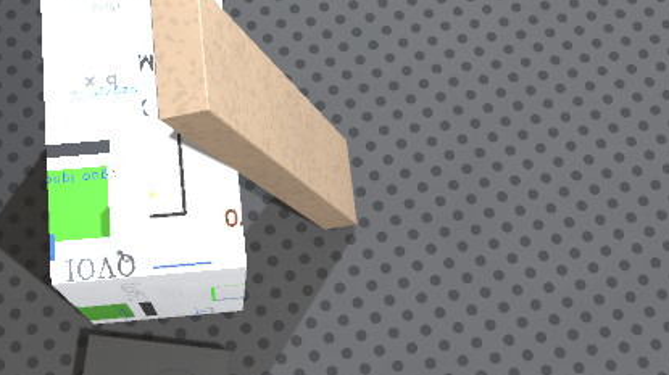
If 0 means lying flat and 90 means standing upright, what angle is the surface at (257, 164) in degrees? 90
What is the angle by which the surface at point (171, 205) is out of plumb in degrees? 90
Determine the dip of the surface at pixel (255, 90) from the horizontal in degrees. 70
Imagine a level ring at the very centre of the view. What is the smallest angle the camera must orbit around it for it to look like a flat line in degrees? 75
